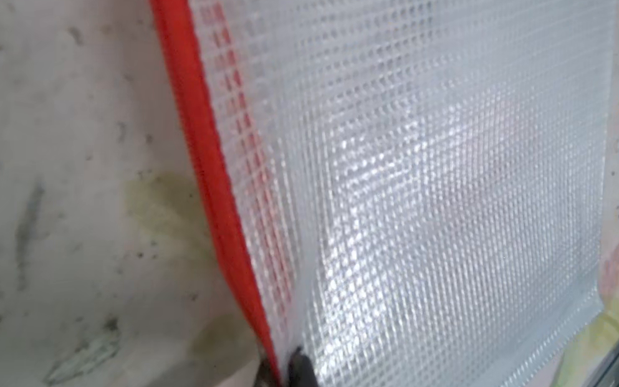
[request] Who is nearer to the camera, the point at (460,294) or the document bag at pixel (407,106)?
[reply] document bag at pixel (407,106)
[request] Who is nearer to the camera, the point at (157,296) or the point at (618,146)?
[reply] point at (157,296)
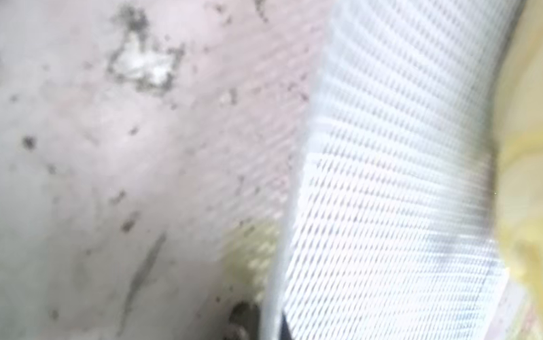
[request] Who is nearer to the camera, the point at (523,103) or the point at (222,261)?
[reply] point at (222,261)
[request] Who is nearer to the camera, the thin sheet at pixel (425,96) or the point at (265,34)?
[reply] point at (265,34)
